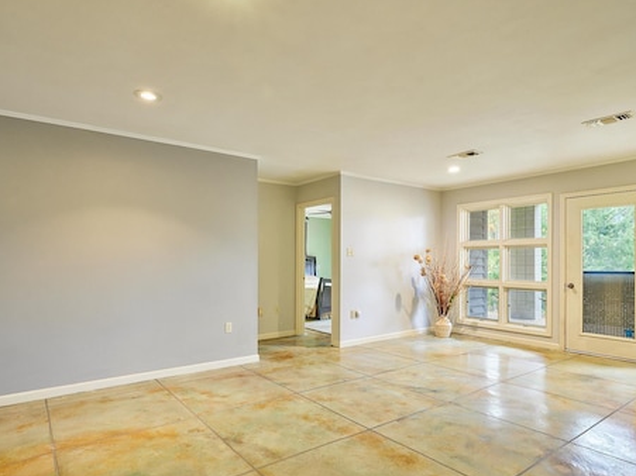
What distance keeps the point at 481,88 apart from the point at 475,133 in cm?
104

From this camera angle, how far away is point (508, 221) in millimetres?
5979

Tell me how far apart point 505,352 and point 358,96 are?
3919 millimetres

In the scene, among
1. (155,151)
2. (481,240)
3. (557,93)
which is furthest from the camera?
(481,240)

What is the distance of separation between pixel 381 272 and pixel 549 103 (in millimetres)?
3233

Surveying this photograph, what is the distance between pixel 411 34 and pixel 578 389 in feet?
11.3

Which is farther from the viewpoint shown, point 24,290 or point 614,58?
point 24,290

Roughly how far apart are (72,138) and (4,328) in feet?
5.62

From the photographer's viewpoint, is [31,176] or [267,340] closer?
[31,176]

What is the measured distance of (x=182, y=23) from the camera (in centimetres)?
206

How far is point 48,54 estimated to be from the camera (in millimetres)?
2356

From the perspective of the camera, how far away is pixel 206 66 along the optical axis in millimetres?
2525

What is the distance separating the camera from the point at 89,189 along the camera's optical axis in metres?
3.55

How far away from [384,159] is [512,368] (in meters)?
2.80

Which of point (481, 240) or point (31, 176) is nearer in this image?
point (31, 176)

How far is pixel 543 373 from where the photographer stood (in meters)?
4.11

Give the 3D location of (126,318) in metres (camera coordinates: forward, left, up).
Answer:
(3.66, 1.84, -0.78)

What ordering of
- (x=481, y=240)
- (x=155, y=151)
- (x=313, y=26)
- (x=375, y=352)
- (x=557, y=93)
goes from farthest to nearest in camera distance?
(x=481, y=240), (x=375, y=352), (x=155, y=151), (x=557, y=93), (x=313, y=26)

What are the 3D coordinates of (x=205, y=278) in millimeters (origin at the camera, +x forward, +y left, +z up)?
(4197, 1225, -447)

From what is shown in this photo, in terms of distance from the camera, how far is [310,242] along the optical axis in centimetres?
1039

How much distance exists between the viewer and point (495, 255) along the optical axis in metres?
6.13

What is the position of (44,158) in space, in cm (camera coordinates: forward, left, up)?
(337, 235, 67)

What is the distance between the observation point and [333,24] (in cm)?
208
